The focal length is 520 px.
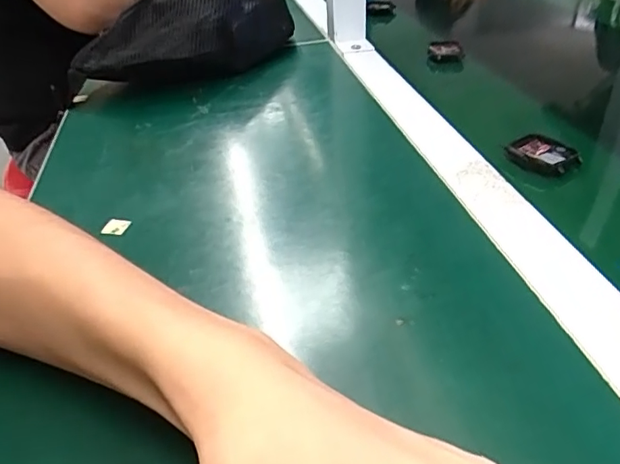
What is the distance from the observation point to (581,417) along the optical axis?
215 mm

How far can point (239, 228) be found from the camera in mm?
342

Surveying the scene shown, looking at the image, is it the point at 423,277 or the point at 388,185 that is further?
the point at 388,185

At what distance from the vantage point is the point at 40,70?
0.815 metres

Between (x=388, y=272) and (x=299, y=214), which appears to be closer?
(x=388, y=272)

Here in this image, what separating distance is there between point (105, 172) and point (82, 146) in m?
0.056

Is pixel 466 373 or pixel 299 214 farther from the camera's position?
pixel 299 214

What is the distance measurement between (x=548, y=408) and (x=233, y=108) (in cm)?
37.7

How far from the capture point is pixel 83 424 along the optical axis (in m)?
0.224

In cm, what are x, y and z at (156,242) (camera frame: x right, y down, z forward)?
(-9.9, 0.7, 33.6)

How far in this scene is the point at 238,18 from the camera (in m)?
0.530

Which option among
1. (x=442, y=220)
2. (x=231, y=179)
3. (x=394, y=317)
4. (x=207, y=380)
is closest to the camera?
(x=207, y=380)

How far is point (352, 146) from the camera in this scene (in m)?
0.419

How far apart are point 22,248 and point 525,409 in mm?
237

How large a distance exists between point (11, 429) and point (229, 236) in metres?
0.156

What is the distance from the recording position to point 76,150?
441mm

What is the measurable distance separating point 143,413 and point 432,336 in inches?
5.40

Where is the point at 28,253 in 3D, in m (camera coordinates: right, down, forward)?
(-0.131, 0.010, 0.242)

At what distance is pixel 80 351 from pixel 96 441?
3.9cm

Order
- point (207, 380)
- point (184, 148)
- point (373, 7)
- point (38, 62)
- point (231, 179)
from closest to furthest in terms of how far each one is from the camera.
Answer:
1. point (207, 380)
2. point (231, 179)
3. point (184, 148)
4. point (373, 7)
5. point (38, 62)

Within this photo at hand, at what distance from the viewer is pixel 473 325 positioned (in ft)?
0.851

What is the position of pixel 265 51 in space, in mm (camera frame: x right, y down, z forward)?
(-51, -206, 594)

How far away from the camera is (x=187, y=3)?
52.0 cm
